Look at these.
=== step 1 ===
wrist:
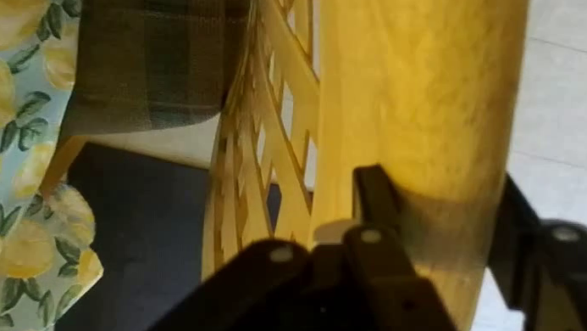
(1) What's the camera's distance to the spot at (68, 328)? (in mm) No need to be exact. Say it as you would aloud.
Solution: one thousand five hundred sixty-eight millimetres
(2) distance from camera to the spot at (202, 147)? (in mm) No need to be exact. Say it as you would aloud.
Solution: one thousand three hundred thirty-four millimetres
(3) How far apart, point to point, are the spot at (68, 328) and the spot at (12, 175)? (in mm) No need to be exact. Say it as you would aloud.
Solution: one thousand seventy millimetres
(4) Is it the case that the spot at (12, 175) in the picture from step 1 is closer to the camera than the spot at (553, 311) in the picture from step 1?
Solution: no
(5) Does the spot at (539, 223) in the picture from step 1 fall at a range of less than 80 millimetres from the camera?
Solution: no
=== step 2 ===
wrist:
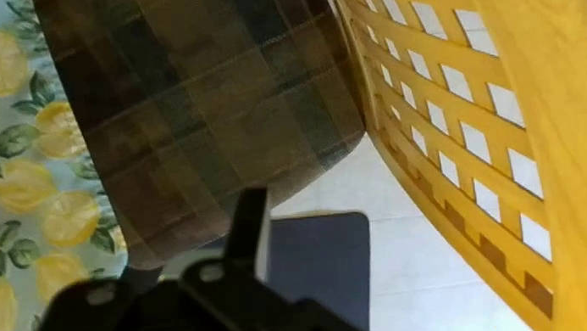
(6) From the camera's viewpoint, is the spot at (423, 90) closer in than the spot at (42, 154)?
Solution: yes
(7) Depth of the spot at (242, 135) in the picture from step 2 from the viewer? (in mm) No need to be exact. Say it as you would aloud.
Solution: eight hundred seventy-seven millimetres
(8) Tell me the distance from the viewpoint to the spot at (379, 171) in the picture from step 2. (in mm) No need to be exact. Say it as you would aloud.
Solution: one thousand five hundred thirty-nine millimetres
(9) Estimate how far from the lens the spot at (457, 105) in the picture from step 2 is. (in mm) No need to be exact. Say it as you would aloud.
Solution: five hundred twenty-three millimetres
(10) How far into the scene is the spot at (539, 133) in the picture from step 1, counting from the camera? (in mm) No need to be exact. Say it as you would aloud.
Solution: one thousand three hundred fifteen millimetres
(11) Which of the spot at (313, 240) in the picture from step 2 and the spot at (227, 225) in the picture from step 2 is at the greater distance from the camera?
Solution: the spot at (313, 240) in the picture from step 2
